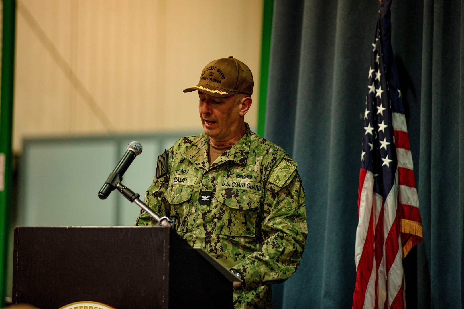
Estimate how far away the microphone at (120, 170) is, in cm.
555.2
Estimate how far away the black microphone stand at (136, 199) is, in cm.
551.3
